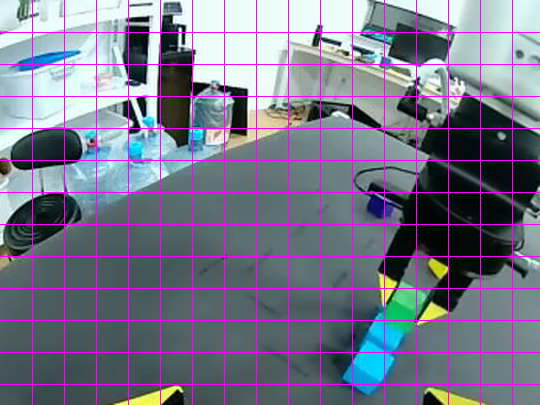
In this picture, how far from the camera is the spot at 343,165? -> around 60.0 cm
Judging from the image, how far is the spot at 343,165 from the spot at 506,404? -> around 47.5 cm
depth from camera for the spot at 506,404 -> around 22.9 cm
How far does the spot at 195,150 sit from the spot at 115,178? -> around 35.4 cm
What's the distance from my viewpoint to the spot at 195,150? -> around 136.5 cm
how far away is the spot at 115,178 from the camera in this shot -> around 118.3 cm
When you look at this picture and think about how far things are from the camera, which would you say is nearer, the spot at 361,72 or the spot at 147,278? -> the spot at 147,278
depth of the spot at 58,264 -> around 31.4 cm
